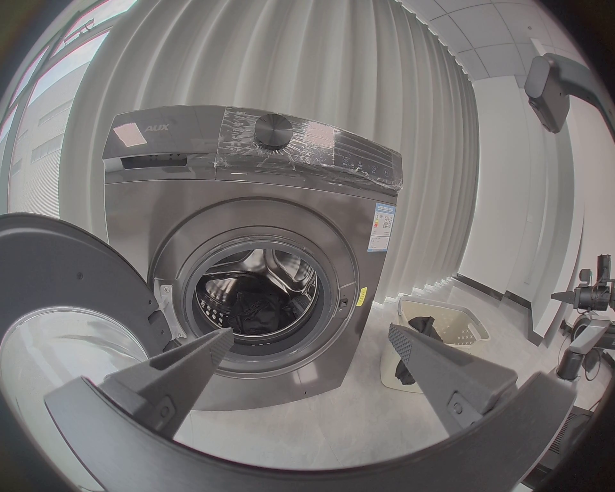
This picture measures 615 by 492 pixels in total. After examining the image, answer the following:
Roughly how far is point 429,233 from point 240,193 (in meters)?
1.403

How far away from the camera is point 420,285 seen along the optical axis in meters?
1.393

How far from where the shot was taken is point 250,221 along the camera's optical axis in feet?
0.873

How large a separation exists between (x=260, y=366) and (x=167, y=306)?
27.5cm

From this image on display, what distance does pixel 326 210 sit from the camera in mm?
297

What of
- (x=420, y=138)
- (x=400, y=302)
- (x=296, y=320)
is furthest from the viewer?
(x=420, y=138)

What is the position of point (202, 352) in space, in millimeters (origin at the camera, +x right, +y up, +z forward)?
(-52, -53, 66)

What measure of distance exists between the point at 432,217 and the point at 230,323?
1.461 meters

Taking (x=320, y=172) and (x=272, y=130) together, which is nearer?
(x=272, y=130)

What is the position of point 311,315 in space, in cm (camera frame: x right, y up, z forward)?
(1.2, -18.5, 42.6)

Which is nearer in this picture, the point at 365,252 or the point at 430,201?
the point at 365,252

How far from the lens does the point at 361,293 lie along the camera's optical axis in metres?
0.392

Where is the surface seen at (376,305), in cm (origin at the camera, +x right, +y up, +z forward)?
(52.4, -44.9, 116.4)

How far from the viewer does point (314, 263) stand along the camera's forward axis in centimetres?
32.7

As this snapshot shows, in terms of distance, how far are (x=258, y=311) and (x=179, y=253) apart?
336mm

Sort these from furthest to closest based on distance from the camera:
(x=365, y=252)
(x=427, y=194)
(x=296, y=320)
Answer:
1. (x=427, y=194)
2. (x=296, y=320)
3. (x=365, y=252)

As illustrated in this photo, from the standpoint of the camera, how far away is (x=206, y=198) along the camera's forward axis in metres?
0.226

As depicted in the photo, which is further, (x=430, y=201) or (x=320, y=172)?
(x=430, y=201)

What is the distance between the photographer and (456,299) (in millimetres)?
1267

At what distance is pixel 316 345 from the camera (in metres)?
0.406

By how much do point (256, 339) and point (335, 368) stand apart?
0.933 ft

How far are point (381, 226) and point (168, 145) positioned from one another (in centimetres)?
42.2

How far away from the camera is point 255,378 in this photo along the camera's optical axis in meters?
0.367
